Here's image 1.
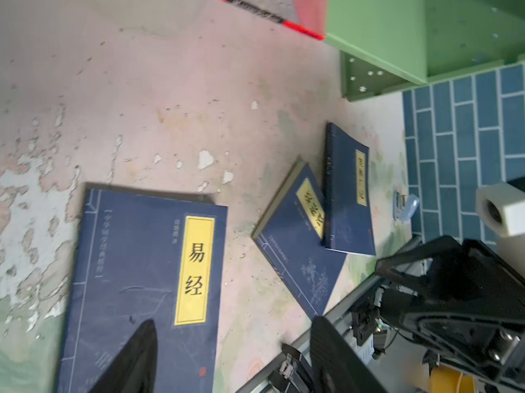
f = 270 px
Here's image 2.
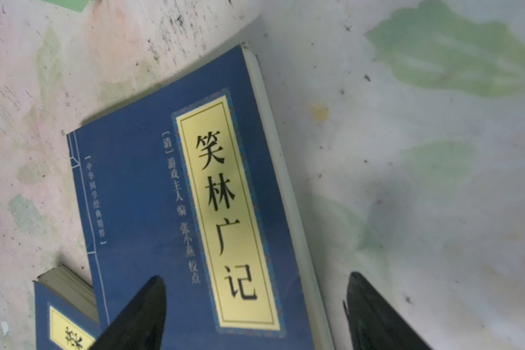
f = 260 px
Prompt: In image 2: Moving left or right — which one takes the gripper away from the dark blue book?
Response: Right

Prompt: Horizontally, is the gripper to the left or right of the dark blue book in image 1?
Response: Right

